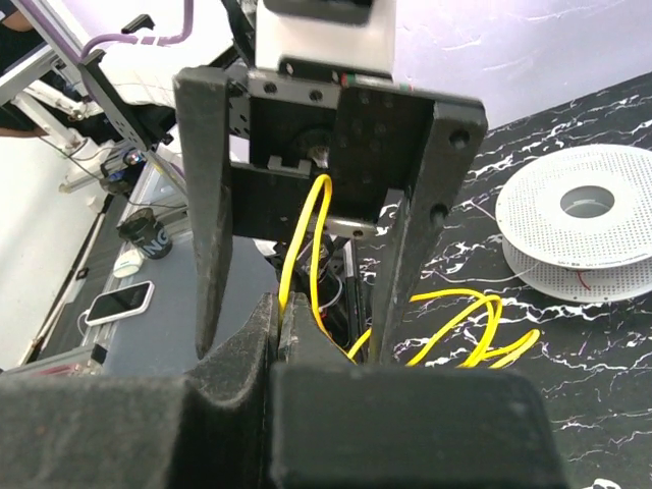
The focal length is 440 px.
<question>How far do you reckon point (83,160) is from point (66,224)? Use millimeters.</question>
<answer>1638 millimeters</answer>
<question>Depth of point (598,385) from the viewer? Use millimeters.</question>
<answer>453 millimeters</answer>
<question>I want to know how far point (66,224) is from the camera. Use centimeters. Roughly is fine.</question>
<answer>270 centimeters</answer>
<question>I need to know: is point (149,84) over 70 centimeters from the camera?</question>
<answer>nope</answer>
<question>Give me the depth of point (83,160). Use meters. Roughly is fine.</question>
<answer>1.33 meters</answer>
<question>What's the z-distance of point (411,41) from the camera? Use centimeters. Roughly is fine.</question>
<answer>72 centimeters</answer>
